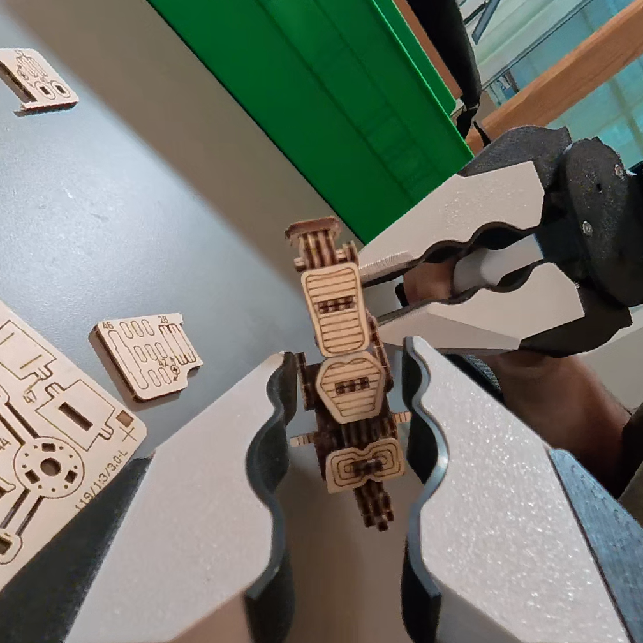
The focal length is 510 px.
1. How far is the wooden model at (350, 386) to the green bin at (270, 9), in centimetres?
Roughly 27.5 cm
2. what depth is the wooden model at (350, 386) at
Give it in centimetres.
Roughly 13.9 cm
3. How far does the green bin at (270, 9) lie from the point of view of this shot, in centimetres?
Roughly 33.2 cm
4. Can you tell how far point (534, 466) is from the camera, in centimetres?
Roughly 8.6 cm
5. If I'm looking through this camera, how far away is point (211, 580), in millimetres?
Roughly 67 mm
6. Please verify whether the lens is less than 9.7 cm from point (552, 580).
Yes
